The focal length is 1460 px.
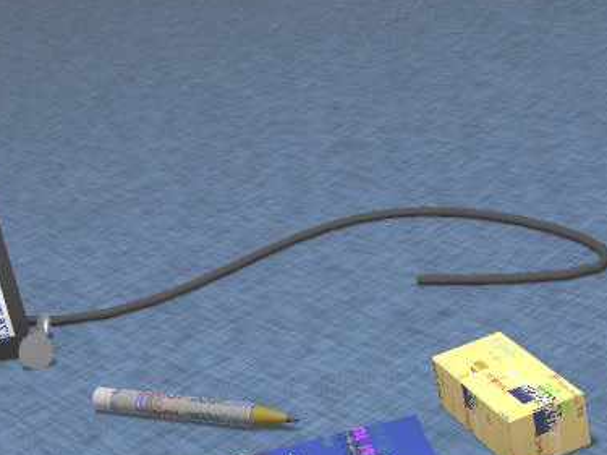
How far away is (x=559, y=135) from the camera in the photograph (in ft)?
3.176

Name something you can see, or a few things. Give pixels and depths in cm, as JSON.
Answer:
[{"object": "bolt", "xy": [38, 345], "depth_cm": 79.5}]

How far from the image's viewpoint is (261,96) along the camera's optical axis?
1.171m

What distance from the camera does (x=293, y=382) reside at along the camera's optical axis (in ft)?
2.404

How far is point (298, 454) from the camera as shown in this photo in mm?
653

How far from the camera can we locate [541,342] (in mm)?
723

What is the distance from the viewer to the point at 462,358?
0.669 m

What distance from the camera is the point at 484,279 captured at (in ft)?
2.583

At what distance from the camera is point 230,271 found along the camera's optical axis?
2.838 ft

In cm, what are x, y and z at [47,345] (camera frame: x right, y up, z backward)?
(-14.0, -6.5, -79.6)
